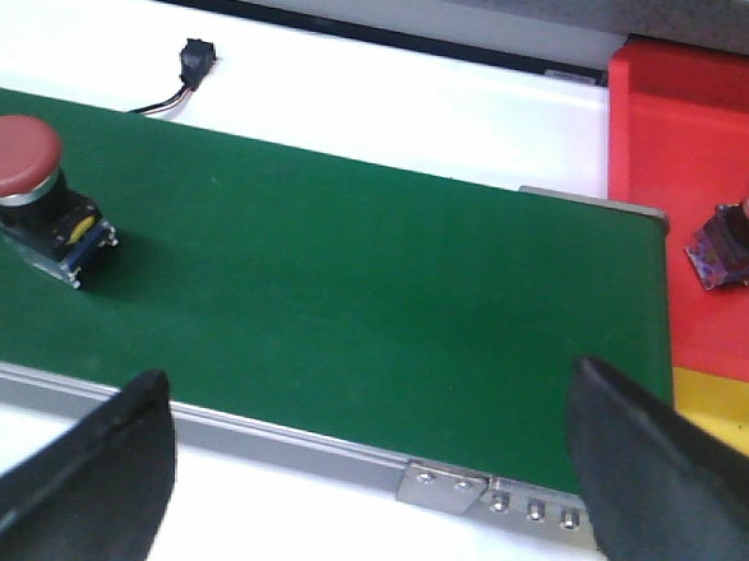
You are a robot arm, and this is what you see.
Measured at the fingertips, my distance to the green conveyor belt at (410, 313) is 0.175 m.
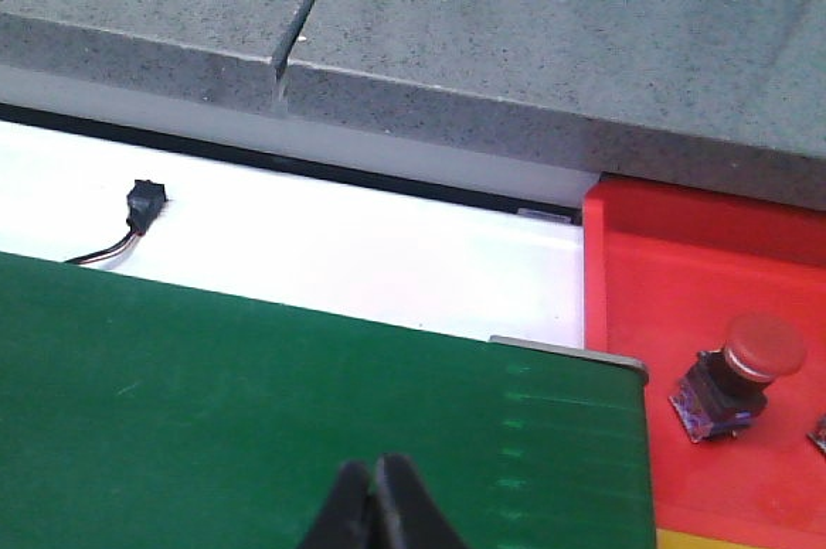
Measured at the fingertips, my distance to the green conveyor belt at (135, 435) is 0.215 m.
